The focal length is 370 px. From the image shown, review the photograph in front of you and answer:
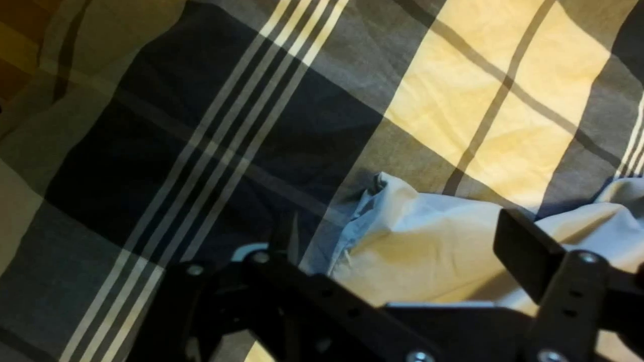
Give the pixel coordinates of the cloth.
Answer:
(428, 251)

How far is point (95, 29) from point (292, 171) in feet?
0.571

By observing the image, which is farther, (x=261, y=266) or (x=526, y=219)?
(x=526, y=219)

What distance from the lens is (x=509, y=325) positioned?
89 mm

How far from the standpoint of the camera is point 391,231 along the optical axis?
22.4cm

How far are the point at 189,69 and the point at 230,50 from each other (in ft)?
0.091

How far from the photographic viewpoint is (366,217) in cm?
23.1

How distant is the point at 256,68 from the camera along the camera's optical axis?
0.771ft

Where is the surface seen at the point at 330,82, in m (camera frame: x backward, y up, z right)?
(-0.247, 0.067, 0.004)

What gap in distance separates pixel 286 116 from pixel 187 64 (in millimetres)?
68

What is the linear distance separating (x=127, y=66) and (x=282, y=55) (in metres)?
0.098

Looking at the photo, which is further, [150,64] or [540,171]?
[540,171]

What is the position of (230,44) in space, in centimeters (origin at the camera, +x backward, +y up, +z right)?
(-23.2, 8.7, -5.9)

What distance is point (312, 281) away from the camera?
95mm

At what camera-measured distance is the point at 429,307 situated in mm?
96

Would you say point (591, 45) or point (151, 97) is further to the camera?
point (591, 45)

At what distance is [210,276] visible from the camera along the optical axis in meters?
0.105

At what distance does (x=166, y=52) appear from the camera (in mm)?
231
